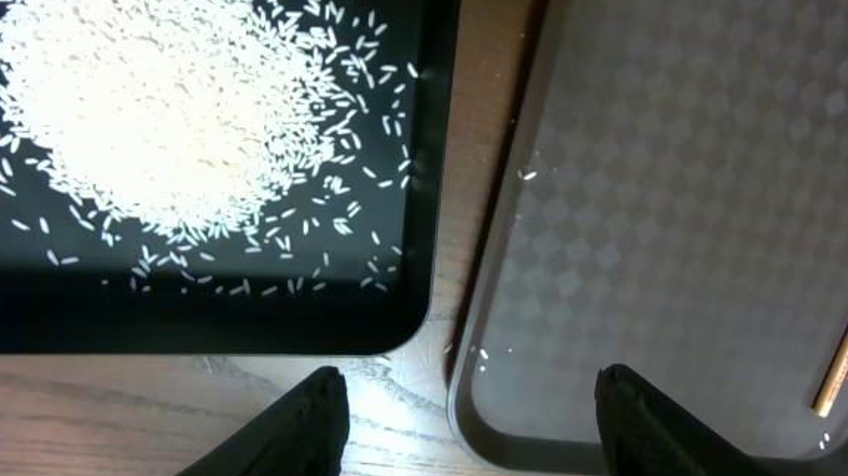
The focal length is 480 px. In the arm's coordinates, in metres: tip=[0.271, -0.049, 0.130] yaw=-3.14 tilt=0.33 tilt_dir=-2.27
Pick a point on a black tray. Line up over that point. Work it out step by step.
Black tray: pixel (67, 314)
Where the gripper would land: (403, 235)
Error right in the picture ≈ -0.142 m
Error up in the picture ≈ -0.028 m
Picture right, in the arm's axes = (cos(yaw), sin(yaw)) = (cos(-3.14), sin(-3.14)) = (-1.000, -0.002)
Picture up, in the arm's axes = (-sin(yaw), cos(yaw)) = (0.002, -1.000)
Move = error right × picture right + error up × picture up = -0.142 × (-1.000, -0.002) + (-0.028) × (0.002, -1.000) = (0.142, 0.028) m
Target = tip + move = (0.271, -0.049) + (0.142, 0.028) = (0.413, -0.021) m
Length of the move = √(0.142² + 0.028²) = 0.145 m
Lined up to begin with (within 0.02 m)? 0.145 ≥ 0.02, so no
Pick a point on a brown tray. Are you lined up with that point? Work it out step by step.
Brown tray: pixel (727, 115)
Where the gripper would land: (403, 235)
Error right in the picture ≈ 0.167 m
Error up in the picture ≈ 0.058 m
Picture right, in the arm's axes = (cos(yaw), sin(yaw)) = (cos(-3.14), sin(-3.14)) = (-1.000, -0.002)
Picture up, in the arm's axes = (-sin(yaw), cos(yaw)) = (0.002, -1.000)
Move = error right × picture right + error up × picture up = 0.167 × (-1.000, -0.002) + 0.058 × (0.002, -1.000) = (-0.167, -0.058) m
Target = tip + move = (0.271, -0.049) + (-0.167, -0.058) = (0.104, -0.107) m
Length of the move = √((-0.167)² + (-0.058)²) = 0.177 m
Lined up (within 0.02 m)? 0.177 ≥ 0.02, so no
